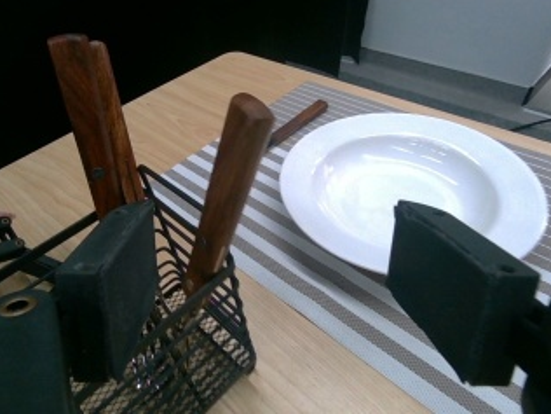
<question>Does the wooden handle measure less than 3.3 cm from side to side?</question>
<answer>Yes</answer>
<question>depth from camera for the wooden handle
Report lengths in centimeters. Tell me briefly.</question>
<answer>About 13.1 cm from the camera.</answer>
